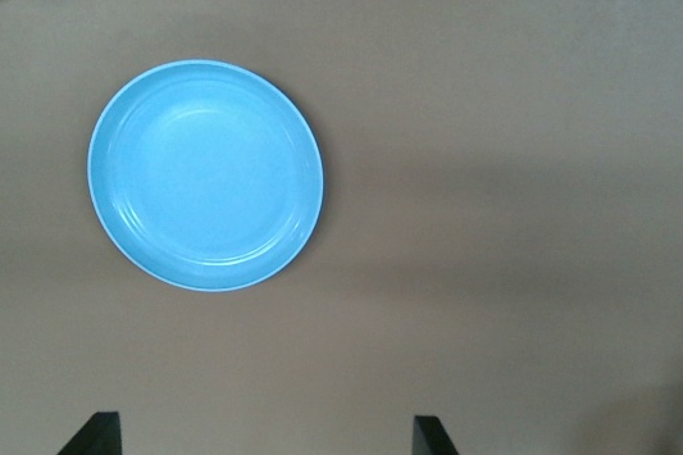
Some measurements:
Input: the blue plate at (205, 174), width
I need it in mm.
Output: 198 mm wide.
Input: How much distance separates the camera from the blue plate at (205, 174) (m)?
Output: It's 0.435 m away.
